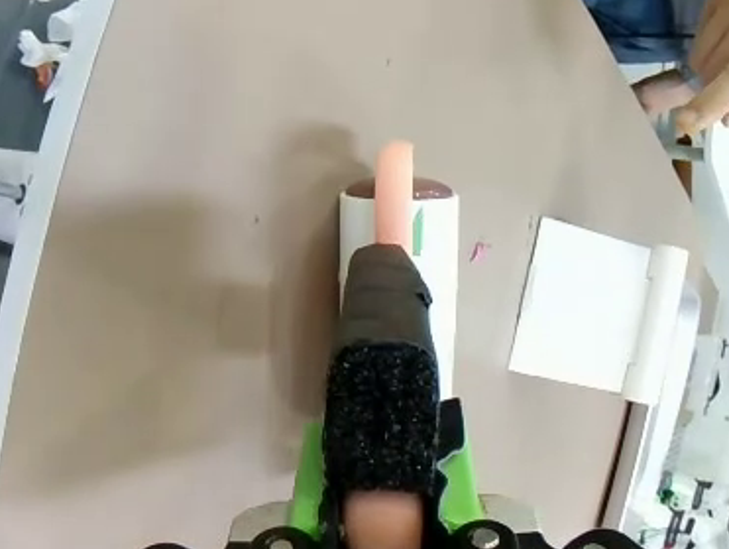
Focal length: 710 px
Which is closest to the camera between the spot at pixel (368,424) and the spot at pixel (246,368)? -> For the spot at pixel (368,424) versus the spot at pixel (246,368), closer to the camera is the spot at pixel (368,424).
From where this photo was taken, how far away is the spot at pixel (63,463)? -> The camera is separated from the spot at pixel (63,463) by 19.1 cm.
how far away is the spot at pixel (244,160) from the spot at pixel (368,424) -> The distance separating the spot at pixel (368,424) and the spot at pixel (244,160) is roughly 13.8 cm.
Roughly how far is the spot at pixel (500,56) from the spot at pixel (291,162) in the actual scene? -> The straight-line distance between the spot at pixel (500,56) and the spot at pixel (291,162) is 17.6 cm.
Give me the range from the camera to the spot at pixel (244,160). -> The depth of the spot at pixel (244,160) is 23.2 cm.
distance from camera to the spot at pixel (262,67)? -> The depth at the spot at pixel (262,67) is 23.0 cm.
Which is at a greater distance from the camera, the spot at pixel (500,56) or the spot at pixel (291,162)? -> For the spot at pixel (500,56) versus the spot at pixel (291,162), the deeper object is the spot at pixel (500,56).
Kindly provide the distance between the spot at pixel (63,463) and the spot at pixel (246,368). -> The direct distance between the spot at pixel (63,463) and the spot at pixel (246,368) works out to 7.7 cm.
